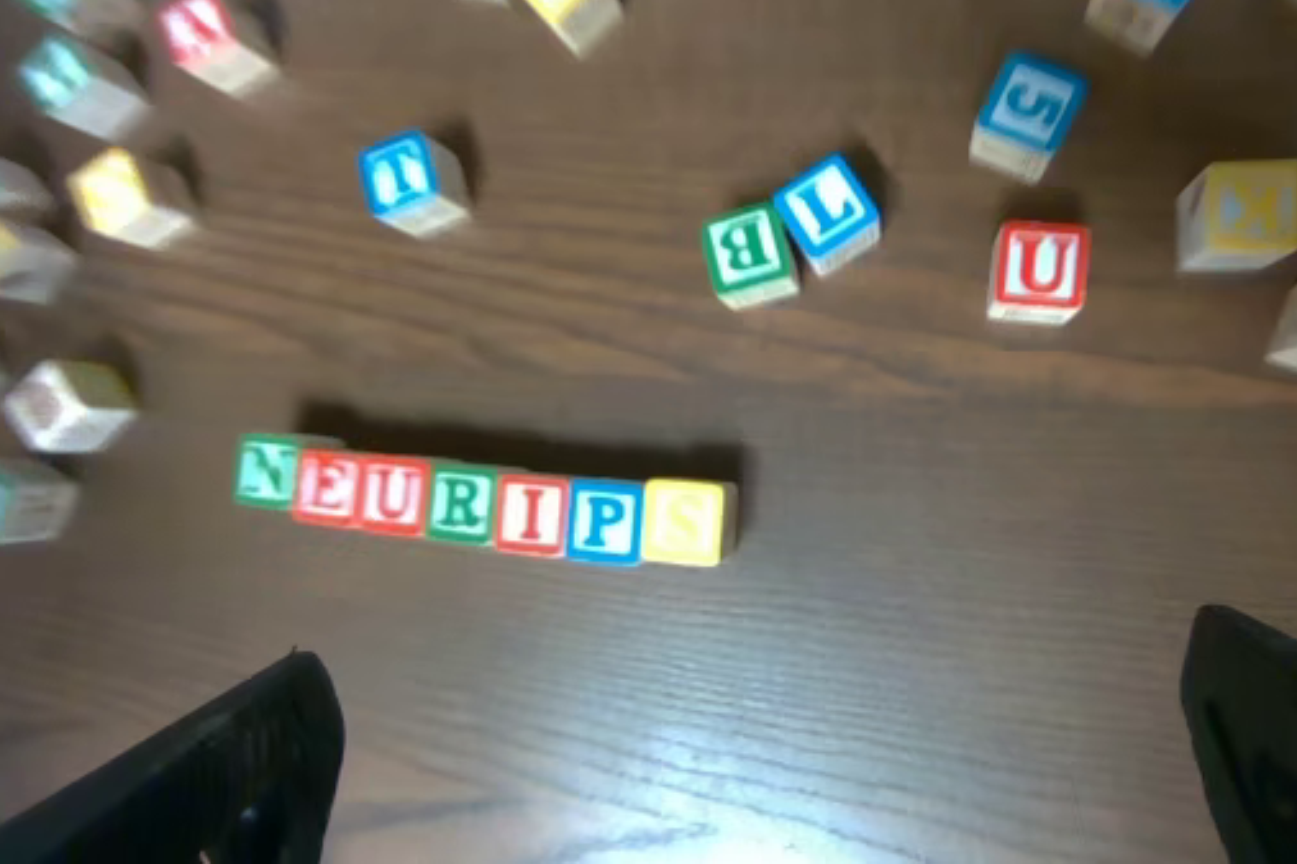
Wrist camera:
[request] Considering the location of the yellow-faced cube near (683,534), what displacement along the camera's left/right, up/down and forward/back would the green-edged cube near (752,275) need to reach it? [m]
[reply] 0.026 metres to the left, 0.097 metres down and 0.002 metres back.
[request] Quick check: is the yellow-faced cube near (683,534) more than 0.02 metres wide? True or false?
[reply] True.
